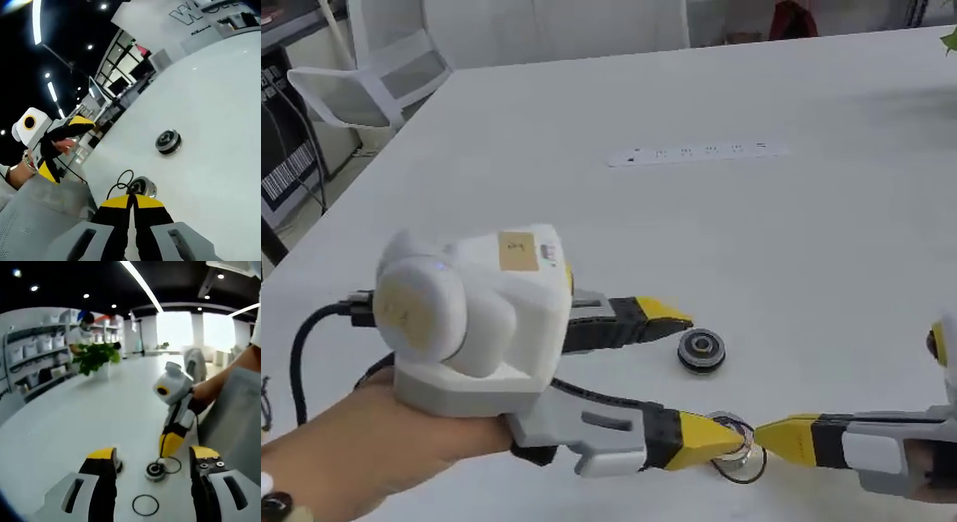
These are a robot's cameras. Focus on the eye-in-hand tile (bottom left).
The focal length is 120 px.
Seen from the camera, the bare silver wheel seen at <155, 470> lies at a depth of 16.5 centimeters.
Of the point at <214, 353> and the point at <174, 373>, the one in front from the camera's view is the point at <174, 373>.
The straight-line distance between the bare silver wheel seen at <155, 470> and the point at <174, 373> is 19.3 centimeters.
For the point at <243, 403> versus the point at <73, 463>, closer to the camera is the point at <243, 403>.
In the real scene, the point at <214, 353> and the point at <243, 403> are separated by 507.2 centimeters, point to point.
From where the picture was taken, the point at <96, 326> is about 290.5 centimeters away.
